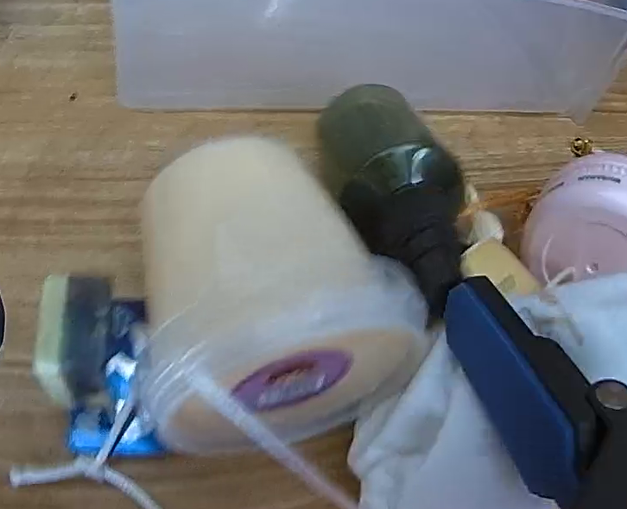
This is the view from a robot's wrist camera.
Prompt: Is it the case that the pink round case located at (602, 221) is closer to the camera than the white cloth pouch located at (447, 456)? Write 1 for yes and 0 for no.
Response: 0

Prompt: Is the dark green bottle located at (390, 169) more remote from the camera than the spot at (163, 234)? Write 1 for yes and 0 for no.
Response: 1

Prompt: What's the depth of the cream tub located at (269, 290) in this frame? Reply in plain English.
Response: The z-distance from the camera to the cream tub located at (269, 290) is 0.10 metres.

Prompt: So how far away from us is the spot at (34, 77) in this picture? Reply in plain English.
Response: Measured from the camera, the spot at (34, 77) is 0.19 metres away.

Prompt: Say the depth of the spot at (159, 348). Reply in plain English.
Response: The depth of the spot at (159, 348) is 0.10 metres.

